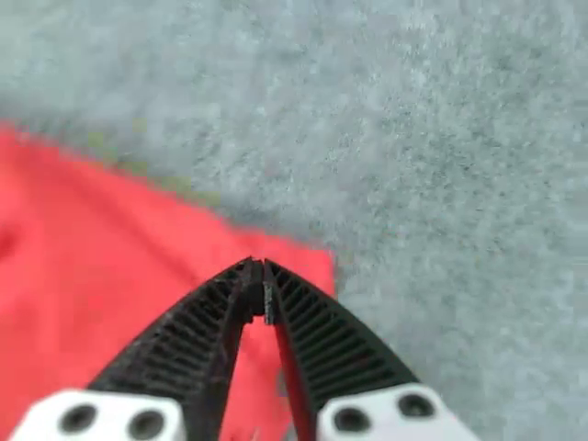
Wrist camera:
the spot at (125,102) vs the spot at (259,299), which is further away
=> spot at (125,102)
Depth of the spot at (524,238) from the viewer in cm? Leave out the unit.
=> 22.4
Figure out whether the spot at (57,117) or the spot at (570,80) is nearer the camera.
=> spot at (57,117)
